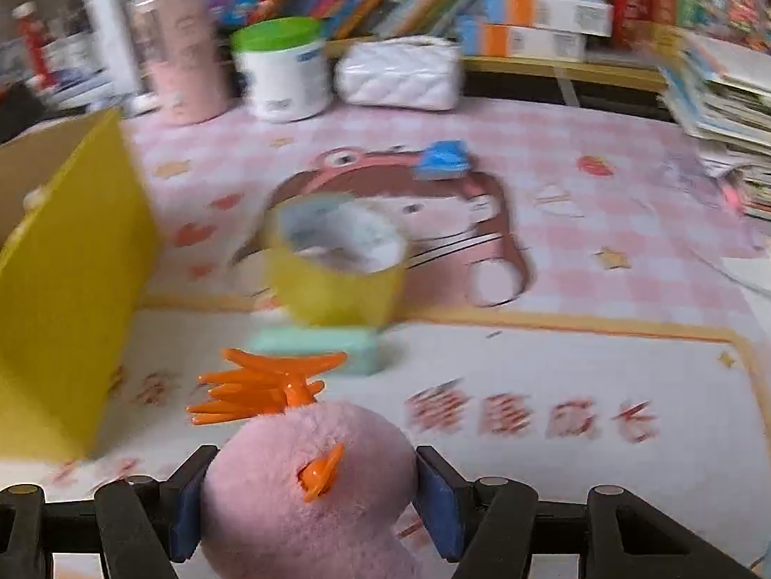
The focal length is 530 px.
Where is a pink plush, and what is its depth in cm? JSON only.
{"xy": [311, 513], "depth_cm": 10.3}
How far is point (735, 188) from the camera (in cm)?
35.2
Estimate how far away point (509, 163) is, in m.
0.433
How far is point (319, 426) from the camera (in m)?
0.116
